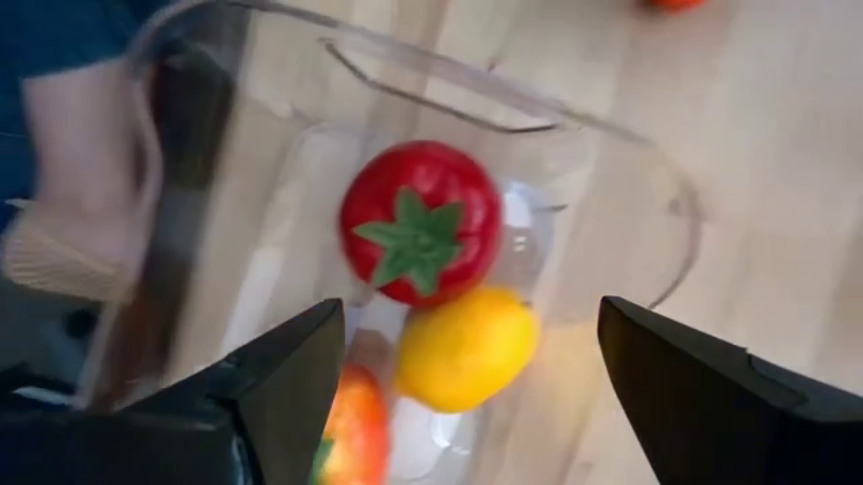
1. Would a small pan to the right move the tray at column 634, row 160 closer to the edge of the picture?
no
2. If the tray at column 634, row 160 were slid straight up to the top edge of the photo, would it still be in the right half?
yes
